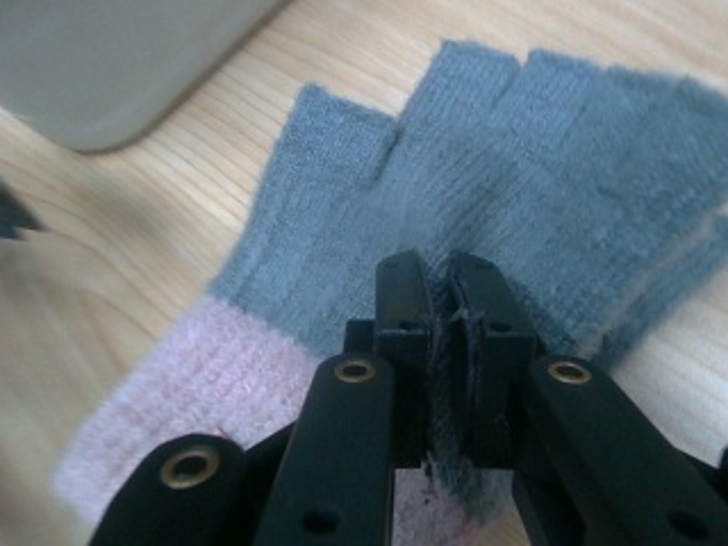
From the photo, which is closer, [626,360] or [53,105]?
[626,360]

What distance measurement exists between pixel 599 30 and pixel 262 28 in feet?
0.426

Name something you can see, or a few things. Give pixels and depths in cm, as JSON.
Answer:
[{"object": "top glove", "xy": [540, 160], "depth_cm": 10.5}]

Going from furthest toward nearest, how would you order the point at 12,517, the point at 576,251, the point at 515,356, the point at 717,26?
the point at 717,26 → the point at 12,517 → the point at 576,251 → the point at 515,356

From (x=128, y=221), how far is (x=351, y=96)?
91 millimetres

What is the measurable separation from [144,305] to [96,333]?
1.7cm

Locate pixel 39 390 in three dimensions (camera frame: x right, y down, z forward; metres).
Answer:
(-0.102, 0.037, 0.159)

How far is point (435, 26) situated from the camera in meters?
0.187

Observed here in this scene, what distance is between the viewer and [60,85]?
0.519 feet

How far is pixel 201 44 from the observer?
0.601 feet

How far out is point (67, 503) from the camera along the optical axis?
140mm

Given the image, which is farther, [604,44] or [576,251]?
[604,44]

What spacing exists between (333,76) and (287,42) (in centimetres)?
2.8

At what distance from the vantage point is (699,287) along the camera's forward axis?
0.134 metres

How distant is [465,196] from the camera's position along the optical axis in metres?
0.106

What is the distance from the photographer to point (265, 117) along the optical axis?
185mm

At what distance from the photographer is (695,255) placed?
0.356ft

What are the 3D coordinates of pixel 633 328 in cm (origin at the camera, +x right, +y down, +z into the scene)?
(6.7, 1.4, 12.0)
